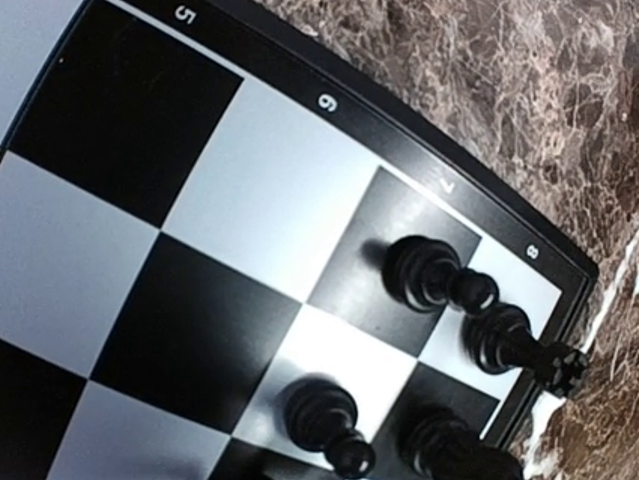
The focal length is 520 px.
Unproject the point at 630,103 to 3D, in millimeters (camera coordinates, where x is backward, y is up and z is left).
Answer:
(-151, 48, -106)

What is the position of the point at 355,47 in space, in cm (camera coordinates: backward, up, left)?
(-11.4, 4.5, -0.9)

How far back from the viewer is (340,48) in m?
0.113

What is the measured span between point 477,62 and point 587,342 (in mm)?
100

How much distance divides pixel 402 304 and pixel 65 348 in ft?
0.223

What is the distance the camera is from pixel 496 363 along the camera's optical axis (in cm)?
11.1

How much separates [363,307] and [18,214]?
0.070 meters

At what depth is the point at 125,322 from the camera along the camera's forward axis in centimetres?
8.9

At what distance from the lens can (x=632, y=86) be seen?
150mm

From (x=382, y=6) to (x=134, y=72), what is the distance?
0.063 m

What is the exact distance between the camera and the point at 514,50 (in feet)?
0.429

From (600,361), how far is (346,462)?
0.124m

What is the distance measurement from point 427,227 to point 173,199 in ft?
0.174

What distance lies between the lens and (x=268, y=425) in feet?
0.336

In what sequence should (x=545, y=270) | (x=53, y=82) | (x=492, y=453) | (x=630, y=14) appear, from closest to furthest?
1. (x=53, y=82)
2. (x=492, y=453)
3. (x=545, y=270)
4. (x=630, y=14)

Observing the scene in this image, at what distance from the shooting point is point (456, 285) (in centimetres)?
9.1

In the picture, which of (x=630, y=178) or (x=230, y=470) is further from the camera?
(x=630, y=178)

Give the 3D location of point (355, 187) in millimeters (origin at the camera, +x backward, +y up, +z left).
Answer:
(-102, 10, -7)

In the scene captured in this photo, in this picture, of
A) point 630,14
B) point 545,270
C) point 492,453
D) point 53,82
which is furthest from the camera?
point 630,14

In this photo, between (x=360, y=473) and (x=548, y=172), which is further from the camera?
(x=548, y=172)

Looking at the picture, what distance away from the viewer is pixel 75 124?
0.081m

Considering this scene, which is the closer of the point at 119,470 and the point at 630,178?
the point at 119,470

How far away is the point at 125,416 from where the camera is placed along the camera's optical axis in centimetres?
9.1
